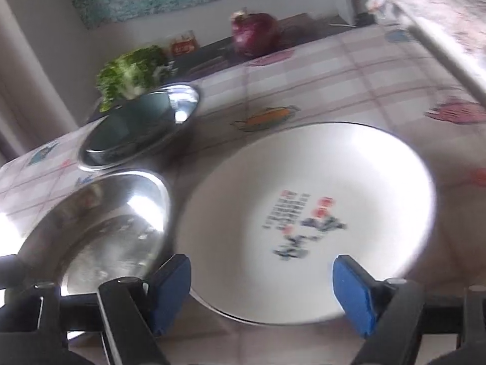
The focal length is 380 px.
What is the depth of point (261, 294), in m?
0.239
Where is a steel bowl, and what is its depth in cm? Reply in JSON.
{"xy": [110, 227], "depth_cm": 35.2}
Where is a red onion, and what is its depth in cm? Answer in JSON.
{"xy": [256, 32], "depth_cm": 66.7}
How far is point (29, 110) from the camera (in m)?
1.669
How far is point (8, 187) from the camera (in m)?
0.557
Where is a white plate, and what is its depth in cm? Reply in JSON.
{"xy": [359, 189], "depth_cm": 29.1}
